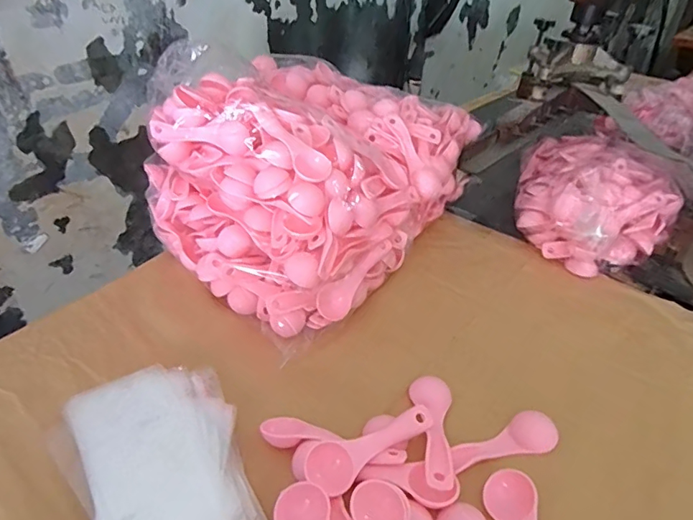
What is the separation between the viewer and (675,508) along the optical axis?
0.36 meters

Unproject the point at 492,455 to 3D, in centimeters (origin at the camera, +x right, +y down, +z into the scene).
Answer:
(11.2, 15.0, 38.5)

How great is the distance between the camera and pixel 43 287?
1.00 m

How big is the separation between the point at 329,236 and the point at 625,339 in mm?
320

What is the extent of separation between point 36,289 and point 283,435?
2.771 ft

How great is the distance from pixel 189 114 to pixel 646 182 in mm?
566

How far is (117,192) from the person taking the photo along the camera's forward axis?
103.6 cm

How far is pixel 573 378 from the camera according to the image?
459 millimetres

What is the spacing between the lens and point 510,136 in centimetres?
72.1

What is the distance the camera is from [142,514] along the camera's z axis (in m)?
0.32

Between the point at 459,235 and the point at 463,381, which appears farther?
the point at 459,235

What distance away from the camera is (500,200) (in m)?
0.76

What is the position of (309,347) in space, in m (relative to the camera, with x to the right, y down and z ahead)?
(-0.035, 0.083, 0.467)

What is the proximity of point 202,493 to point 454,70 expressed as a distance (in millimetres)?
1853

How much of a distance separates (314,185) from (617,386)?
32.9 cm

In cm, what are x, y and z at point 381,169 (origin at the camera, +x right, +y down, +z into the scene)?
(3.8, -9.8, 53.8)

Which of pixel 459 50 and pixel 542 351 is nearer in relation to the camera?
pixel 542 351

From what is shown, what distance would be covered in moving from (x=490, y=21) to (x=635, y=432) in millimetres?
1907

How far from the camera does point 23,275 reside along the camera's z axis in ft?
3.16

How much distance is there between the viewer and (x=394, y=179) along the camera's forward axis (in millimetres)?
542

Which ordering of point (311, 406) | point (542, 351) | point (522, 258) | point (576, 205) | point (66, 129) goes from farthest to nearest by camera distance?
point (66, 129)
point (522, 258)
point (576, 205)
point (542, 351)
point (311, 406)

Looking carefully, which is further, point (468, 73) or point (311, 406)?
point (468, 73)

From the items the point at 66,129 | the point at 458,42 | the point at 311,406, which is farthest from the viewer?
the point at 458,42
